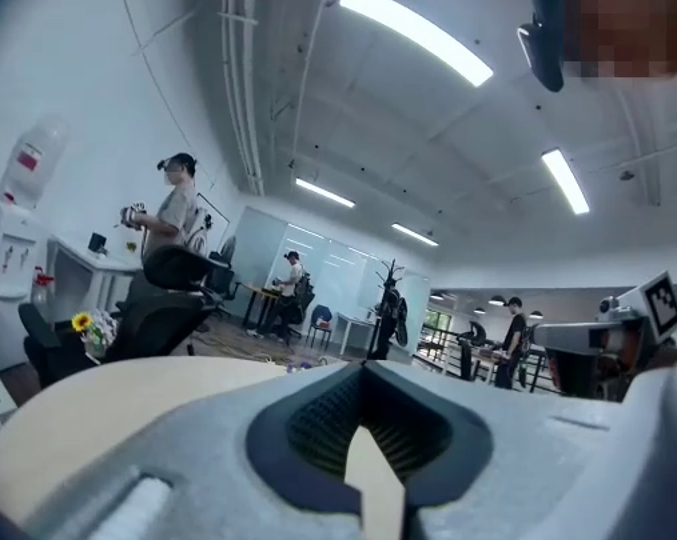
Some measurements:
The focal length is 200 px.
Question: Quick one: depth of the spot at pixel (502, 130)?
Answer: ~184 centimetres

Question: Which one is farther, camera-wise: the spot at pixel (489, 278) or the spot at pixel (518, 110)?
Answer: The spot at pixel (489, 278)

Question: Tell me the distance between the spot at pixel (466, 338) and the spot at pixel (502, 130).
Answer: ~278 centimetres

Question: Distance from the spot at pixel (298, 286) to the spot at pixel (476, 291)?
Answer: ~401 centimetres

Question: Between the spot at pixel (489, 278) and the spot at pixel (518, 110), how far is it?
Answer: ~338 centimetres

Question: what depth is the spot at pixel (338, 115) at
Answer: ~276 centimetres

Question: From the camera's viewpoint, is the spot at pixel (466, 338) closer in than the spot at pixel (476, 291)?
Answer: Yes

Question: Distance of the spot at pixel (298, 286) from the lens?
Answer: ~386 centimetres

